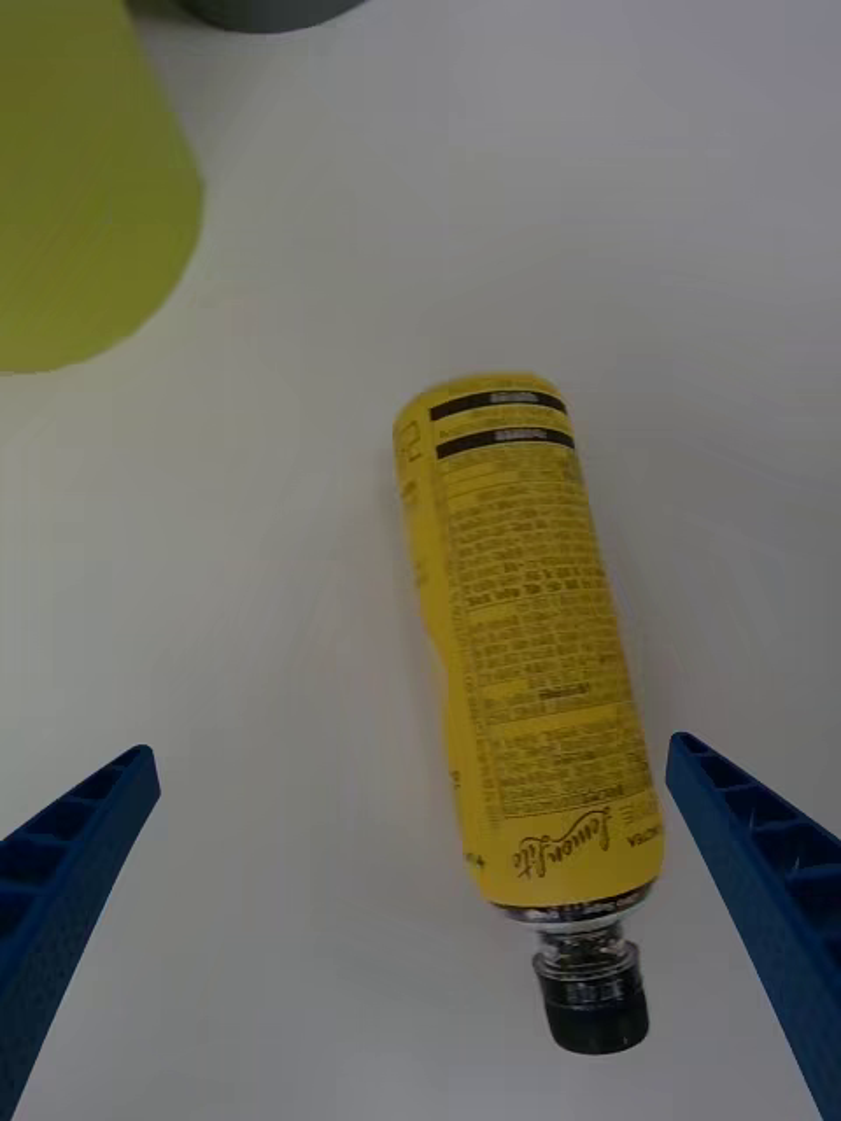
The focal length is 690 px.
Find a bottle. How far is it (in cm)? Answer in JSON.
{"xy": [556, 799], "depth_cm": 19.2}
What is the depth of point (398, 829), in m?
0.251
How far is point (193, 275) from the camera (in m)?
0.323
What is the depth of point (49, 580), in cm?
30.0
